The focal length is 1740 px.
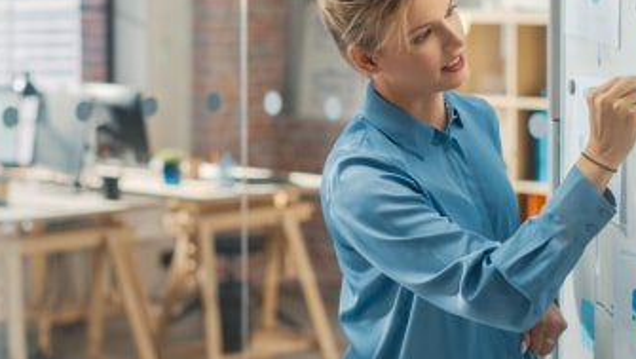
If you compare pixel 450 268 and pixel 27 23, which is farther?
pixel 27 23

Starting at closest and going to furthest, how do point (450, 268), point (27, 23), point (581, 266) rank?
point (450, 268), point (581, 266), point (27, 23)

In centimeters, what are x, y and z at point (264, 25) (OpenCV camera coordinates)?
(-16, -46, 519)

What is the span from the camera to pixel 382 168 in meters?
2.47

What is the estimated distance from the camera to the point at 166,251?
205 inches

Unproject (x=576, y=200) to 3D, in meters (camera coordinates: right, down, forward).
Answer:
(0.33, 0.03, 2.22)

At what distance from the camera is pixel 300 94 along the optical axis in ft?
17.2

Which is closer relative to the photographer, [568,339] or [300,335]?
[568,339]

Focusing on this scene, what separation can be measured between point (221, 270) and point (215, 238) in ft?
0.33

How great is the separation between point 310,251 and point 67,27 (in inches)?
40.8

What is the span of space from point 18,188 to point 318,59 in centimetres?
98

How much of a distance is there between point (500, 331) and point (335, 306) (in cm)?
293

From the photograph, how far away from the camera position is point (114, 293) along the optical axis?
5127 millimetres

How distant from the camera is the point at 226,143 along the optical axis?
17.1ft

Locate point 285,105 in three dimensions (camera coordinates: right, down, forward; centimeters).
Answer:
(-10, -22, 524)

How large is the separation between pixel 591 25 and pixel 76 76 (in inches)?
100

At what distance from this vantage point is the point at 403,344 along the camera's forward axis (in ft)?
8.35

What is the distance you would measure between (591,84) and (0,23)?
2.52 m

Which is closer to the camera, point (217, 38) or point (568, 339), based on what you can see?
point (568, 339)

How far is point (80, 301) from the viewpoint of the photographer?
16.7 ft

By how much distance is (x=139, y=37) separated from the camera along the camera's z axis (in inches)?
200

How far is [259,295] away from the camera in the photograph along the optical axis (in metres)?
5.29

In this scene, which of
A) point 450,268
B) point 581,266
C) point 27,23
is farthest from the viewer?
point 27,23
